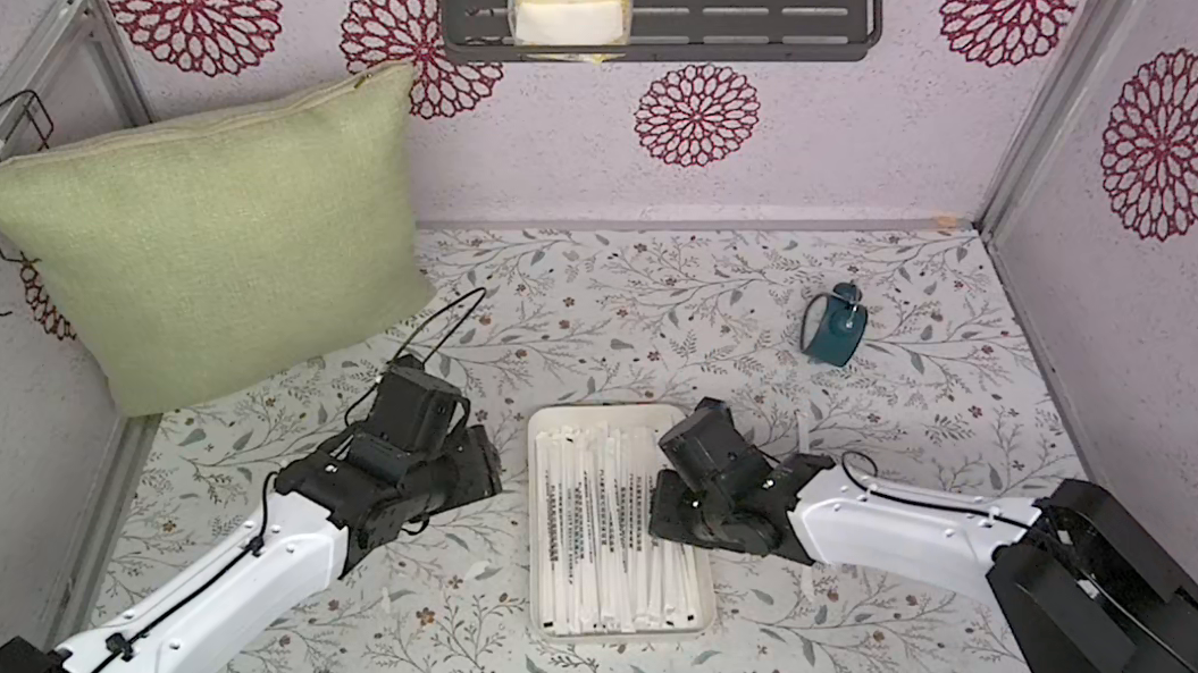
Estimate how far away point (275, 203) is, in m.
0.824
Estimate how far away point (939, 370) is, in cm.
108.3
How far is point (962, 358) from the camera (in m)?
1.092
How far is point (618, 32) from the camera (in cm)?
91.3
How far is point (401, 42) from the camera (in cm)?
105.4
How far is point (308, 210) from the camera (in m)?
0.845
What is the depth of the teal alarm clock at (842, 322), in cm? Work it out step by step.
Physical span: about 10.3 cm
Edges: (829, 362), (854, 283)
Span in the image = sqrt((854 - 829)^2 + (362 - 283)^2) = 83 px
Focal length: about 840 px
Distance from the camera = focal length * physical span / span in the image = 840 * 10.3 / 83 = 104.2 cm
